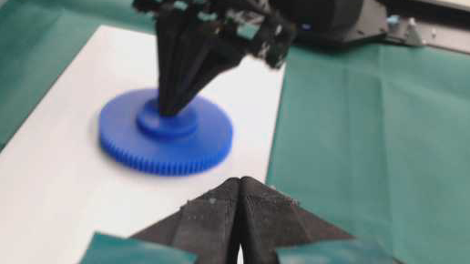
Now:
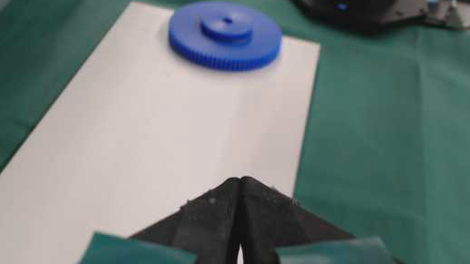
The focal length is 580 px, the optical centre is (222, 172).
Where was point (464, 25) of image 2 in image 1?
[423, 42]
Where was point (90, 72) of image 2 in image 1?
[61, 92]
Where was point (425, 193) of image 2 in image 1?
[389, 200]
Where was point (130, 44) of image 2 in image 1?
[100, 65]
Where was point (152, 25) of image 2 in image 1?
[122, 46]
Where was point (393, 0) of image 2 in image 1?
[355, 20]
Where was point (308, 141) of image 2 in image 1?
[275, 154]
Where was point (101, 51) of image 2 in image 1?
[71, 72]
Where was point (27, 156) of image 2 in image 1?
out of view
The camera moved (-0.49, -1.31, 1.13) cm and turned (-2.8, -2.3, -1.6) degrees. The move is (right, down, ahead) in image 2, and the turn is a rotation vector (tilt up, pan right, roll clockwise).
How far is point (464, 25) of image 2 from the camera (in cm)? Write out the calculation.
Match in image 1: (423, 42)
Lens distortion: small
Without the rotation = (423, 42) rotated by (2.8, 2.3, 1.6) degrees = (456, 16)
Parallax in y = 16 - 25 = -9 px, too small to triangulate
Depth by eye ≈ 68.5 cm
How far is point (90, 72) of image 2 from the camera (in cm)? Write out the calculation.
Match in image 1: (61, 92)
Lens distortion: small
Without the rotation = (61, 92) rotated by (2.8, 2.3, 1.6) degrees = (87, 60)
Parallax in y = 60 - 72 = -12 px
Pixels from centre = 60 - 172 = -112 px
Depth = (focal length · move down - pixels from centre · move ahead) / parallax = (580 · (-1.31) - (-112) · 1.13) / (-12) = (-759.8 - (-126.56)) / (-12) = -633.24 / (-12) = 52.8 cm
